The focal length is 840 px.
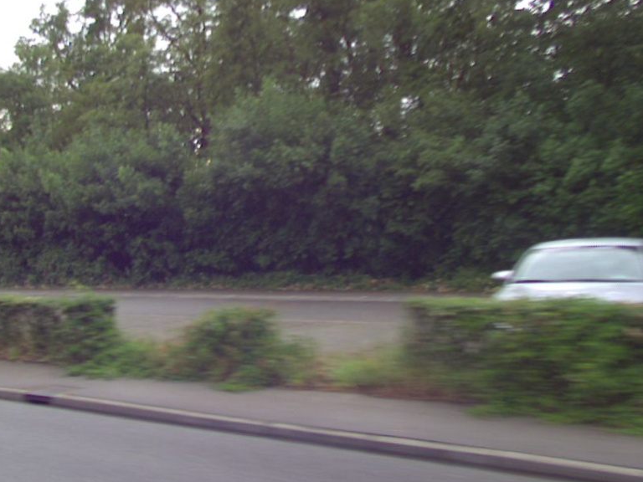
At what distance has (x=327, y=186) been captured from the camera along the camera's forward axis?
27824mm

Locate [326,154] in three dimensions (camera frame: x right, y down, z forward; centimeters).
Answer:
(9, -269, 2751)

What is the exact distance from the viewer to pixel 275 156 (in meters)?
28.0

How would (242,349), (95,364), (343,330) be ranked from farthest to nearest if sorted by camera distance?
(343,330)
(95,364)
(242,349)

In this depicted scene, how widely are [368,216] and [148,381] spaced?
1793cm

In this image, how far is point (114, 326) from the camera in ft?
35.5

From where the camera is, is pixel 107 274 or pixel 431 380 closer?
pixel 431 380

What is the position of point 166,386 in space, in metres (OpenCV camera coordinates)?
(-1.80, 1.65, 9.56)

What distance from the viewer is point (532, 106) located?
2561 cm

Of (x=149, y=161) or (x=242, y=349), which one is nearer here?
(x=242, y=349)

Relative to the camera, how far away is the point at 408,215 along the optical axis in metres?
27.6

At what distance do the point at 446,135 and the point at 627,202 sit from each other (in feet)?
18.5

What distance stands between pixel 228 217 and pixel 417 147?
7465mm

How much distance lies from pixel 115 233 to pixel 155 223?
77.5 inches

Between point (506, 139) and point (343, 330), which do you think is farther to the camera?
point (506, 139)

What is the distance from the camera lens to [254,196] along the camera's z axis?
30461 millimetres

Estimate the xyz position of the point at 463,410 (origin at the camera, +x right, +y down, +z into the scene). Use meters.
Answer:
(1.26, 1.52, 8.04)

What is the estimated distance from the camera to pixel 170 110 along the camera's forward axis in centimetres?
5457

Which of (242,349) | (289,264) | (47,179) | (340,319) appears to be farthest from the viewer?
(47,179)

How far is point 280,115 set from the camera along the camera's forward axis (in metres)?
28.1

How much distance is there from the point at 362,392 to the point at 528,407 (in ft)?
5.30

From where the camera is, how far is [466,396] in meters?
8.25

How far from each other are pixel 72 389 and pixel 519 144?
17989mm
